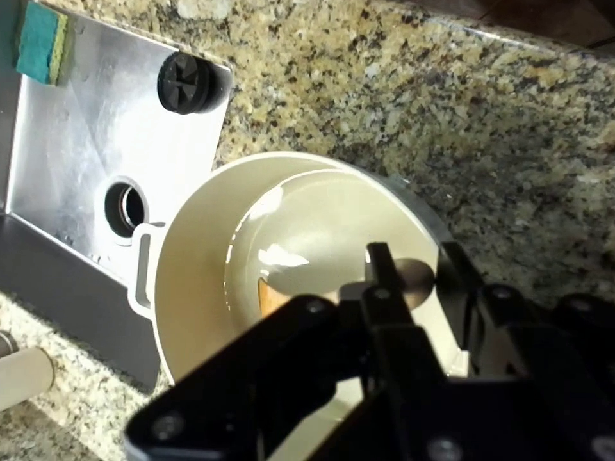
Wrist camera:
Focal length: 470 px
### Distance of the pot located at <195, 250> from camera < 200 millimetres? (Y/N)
N.

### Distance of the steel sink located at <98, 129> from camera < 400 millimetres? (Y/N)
N.

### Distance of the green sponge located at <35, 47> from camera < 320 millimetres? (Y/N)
N.

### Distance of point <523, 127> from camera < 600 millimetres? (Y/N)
Y.

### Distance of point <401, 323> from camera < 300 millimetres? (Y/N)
Y.

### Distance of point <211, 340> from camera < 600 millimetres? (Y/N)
Y.

